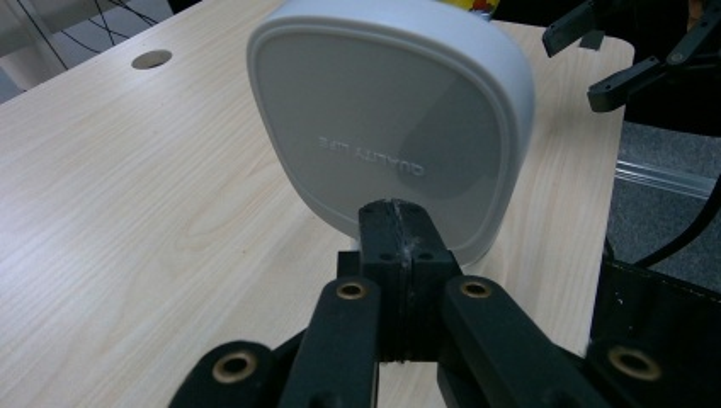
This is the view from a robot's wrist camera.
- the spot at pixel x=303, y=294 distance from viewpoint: 231 mm.
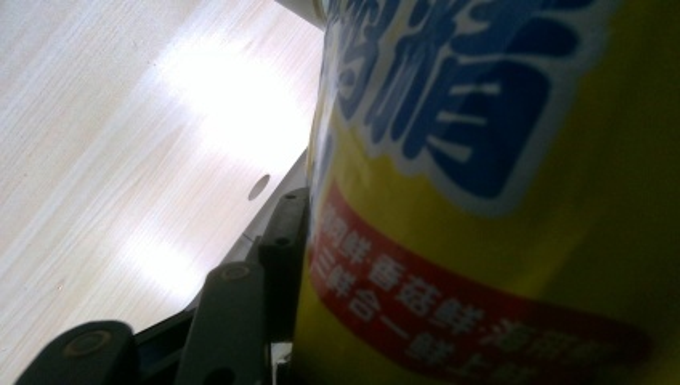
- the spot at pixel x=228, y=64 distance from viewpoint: 262 mm.
